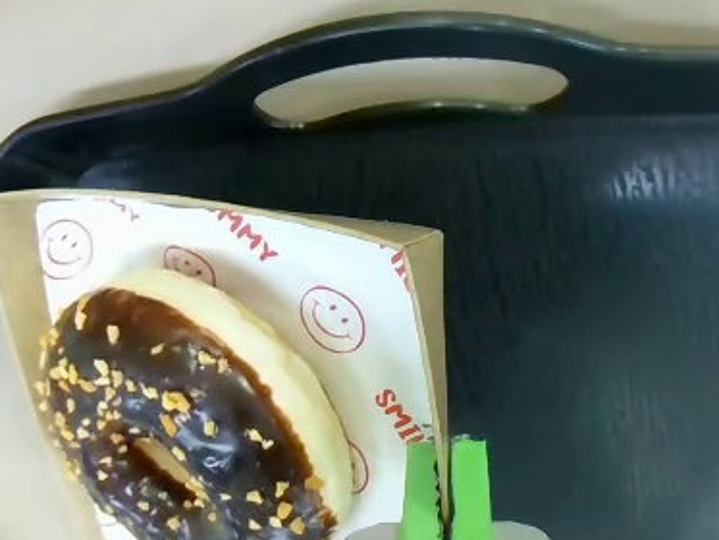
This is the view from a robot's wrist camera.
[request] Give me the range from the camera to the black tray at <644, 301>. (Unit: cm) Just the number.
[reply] 19.8
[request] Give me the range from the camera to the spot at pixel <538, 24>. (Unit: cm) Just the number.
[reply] 15.2
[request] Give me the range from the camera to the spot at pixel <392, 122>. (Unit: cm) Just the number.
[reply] 19.5
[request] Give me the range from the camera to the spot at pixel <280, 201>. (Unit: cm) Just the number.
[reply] 21.3
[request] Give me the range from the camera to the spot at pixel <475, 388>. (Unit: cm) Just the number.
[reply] 22.1
